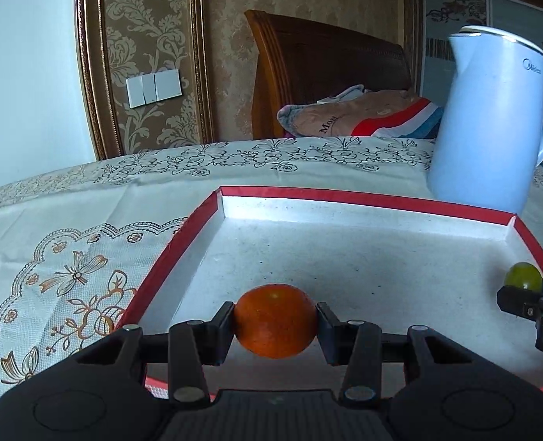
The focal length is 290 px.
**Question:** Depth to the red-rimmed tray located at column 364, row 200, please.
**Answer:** 0.26 metres

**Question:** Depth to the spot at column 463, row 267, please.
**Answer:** 0.22 metres

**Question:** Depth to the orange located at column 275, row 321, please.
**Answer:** 0.13 metres

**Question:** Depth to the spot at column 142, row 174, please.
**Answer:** 0.41 metres

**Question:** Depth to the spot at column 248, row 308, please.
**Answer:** 0.13 metres

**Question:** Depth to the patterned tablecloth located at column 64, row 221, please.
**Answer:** 0.31 metres

